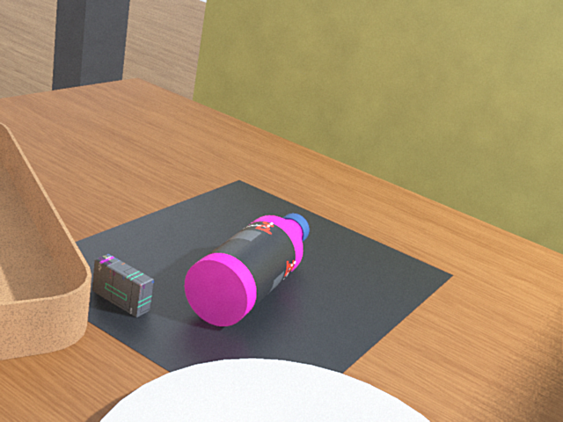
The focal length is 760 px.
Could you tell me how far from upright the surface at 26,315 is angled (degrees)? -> about 0°
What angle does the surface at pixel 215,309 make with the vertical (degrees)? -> about 0°
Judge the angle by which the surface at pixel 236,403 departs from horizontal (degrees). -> about 17°
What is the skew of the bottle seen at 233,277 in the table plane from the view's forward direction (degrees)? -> about 20°
